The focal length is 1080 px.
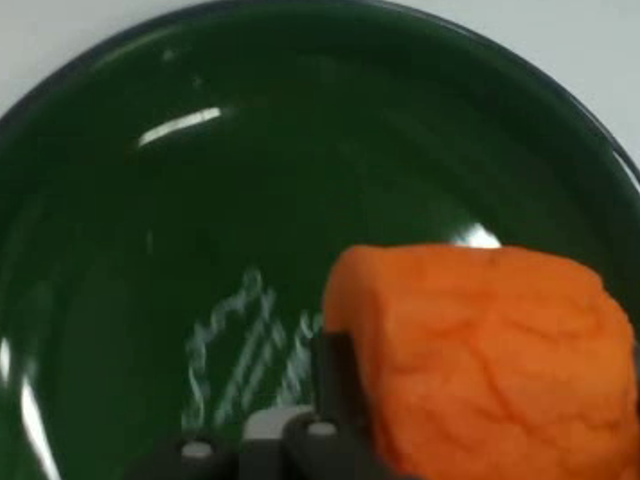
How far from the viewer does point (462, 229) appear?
1.123ft

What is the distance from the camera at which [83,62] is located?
0.32 m

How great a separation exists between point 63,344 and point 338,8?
132 mm

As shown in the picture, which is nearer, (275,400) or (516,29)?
(275,400)

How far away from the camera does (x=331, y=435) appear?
0.438 feet

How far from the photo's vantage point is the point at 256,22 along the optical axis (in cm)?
33.5

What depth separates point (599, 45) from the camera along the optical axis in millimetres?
371

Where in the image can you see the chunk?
[495,392]

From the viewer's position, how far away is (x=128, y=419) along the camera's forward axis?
1.050ft

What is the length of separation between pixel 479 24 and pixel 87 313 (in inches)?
6.45

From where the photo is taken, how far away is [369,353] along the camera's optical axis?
16.2 centimetres

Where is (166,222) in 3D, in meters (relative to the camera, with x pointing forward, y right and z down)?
(0.338, -0.048, -0.006)

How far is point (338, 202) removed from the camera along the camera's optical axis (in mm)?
344

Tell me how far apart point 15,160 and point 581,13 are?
0.645 feet

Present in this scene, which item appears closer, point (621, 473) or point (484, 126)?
point (621, 473)

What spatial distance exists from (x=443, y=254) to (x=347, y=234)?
16.4cm

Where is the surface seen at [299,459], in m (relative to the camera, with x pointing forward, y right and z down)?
(0.126, -0.002, 0.025)

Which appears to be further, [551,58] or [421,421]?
[551,58]
